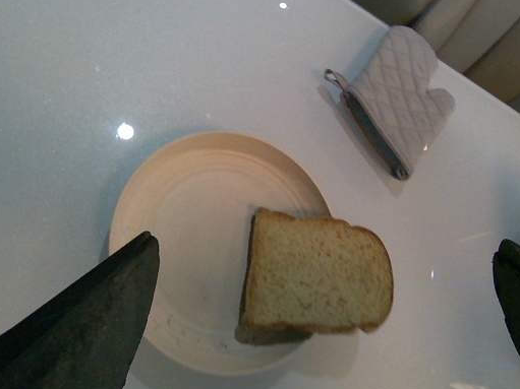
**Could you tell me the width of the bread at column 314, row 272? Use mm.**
The real-world width of the bread at column 314, row 272 is close to 136 mm.

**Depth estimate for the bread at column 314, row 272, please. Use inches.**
The bread at column 314, row 272 sits 14.5 in from the camera.

